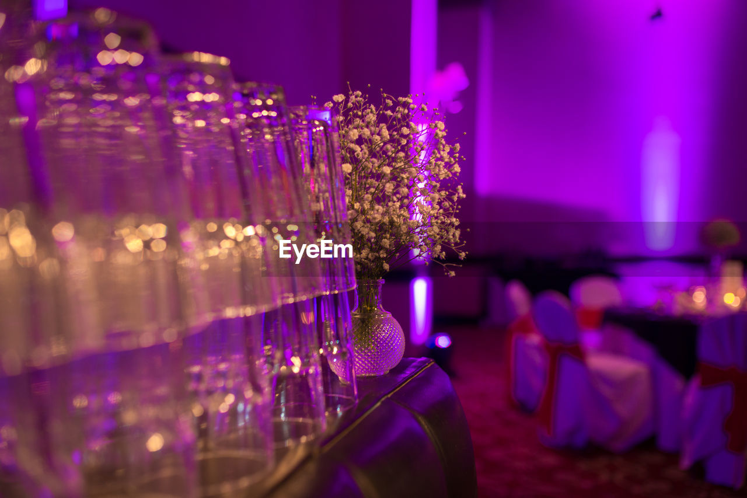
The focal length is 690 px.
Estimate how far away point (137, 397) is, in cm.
107.7
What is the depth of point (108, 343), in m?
1.045
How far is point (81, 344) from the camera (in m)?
1.032
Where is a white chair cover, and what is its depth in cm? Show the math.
Position in the image: (589, 386)
Edge pixels: (535, 300), (626, 448)
Size in the image = sqrt((626 - 535)^2 + (448 - 300)^2) = 174 px
True size: about 95.0 cm
Depth = focal length * true size / size in the image = 690 * 95.0 / 174 = 376.7 cm
